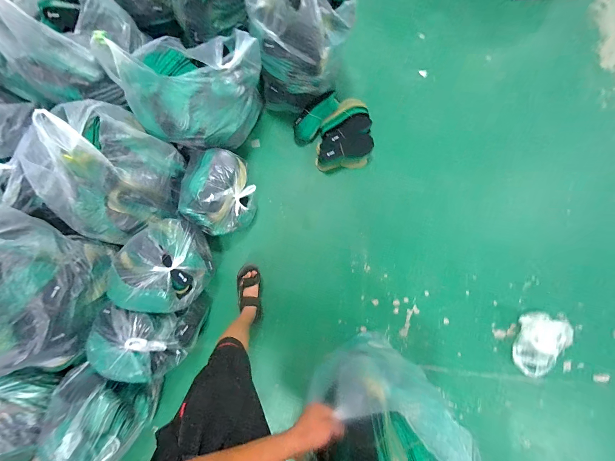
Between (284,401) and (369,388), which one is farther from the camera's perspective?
(284,401)

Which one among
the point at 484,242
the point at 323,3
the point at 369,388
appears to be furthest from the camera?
the point at 484,242

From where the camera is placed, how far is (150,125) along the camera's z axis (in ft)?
3.508

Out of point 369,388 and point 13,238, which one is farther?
point 13,238

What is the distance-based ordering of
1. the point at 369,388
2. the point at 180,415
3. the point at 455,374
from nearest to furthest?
the point at 180,415
the point at 369,388
the point at 455,374

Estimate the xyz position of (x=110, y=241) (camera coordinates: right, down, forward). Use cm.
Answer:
(-91.8, 5.1, 123.8)

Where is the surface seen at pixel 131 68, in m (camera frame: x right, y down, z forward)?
(-0.593, -0.545, 0.891)

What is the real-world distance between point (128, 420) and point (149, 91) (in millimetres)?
1225

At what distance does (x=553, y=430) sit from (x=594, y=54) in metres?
2.127

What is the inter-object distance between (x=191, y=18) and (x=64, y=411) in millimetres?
1690

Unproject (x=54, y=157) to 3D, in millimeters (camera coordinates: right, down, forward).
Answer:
(-976, -285, 1024)

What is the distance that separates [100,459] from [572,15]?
10.239 feet

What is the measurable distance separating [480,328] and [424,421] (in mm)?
766

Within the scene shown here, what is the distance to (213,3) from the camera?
3.766ft

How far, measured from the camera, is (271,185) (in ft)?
4.546

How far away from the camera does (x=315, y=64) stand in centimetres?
117.6

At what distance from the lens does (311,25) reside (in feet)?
3.497

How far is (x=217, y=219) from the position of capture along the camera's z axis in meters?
1.175

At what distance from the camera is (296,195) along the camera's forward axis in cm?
138.1

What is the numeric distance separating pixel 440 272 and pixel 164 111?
1416 millimetres

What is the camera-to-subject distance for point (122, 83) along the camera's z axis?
92.2cm

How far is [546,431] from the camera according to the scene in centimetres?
117.8

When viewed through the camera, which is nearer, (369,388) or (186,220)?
(369,388)
